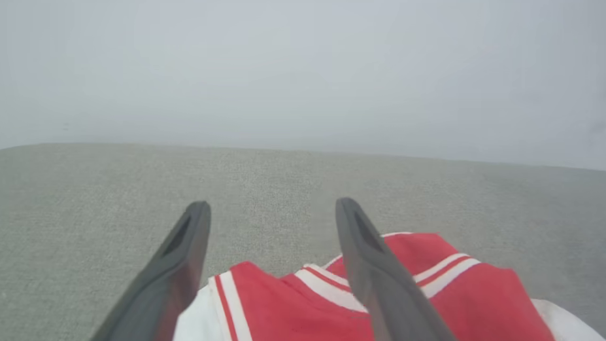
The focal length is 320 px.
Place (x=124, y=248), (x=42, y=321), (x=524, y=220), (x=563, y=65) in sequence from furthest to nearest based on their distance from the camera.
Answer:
(x=563, y=65) → (x=524, y=220) → (x=124, y=248) → (x=42, y=321)

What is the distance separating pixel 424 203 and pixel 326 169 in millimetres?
129

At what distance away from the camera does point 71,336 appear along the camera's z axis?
201 mm

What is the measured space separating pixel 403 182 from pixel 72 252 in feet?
1.21

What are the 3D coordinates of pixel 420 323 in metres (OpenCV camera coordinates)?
(0.024, 0.031, 0.063)

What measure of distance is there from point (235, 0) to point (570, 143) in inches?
30.37

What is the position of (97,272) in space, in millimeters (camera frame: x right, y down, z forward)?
(-167, 83, 245)

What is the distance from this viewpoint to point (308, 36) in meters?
0.55

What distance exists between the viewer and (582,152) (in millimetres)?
746

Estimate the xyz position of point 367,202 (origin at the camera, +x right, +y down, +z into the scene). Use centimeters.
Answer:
(7.3, 3.7, 36.7)

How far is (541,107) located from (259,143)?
588mm

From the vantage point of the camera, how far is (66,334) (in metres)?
0.20

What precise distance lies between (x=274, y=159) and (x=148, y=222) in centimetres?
19.5

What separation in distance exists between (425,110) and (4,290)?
2.199 ft

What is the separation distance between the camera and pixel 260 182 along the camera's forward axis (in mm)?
380

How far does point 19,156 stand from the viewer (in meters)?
0.39

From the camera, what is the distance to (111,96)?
56.8 centimetres

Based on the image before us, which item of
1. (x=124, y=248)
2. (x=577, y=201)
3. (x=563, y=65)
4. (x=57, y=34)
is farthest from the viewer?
(x=563, y=65)

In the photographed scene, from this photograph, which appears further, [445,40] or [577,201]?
[445,40]

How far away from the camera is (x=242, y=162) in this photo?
0.43 m

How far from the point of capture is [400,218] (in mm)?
348

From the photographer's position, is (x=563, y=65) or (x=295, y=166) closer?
(x=295, y=166)

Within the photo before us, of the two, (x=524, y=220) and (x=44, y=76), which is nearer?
(x=524, y=220)
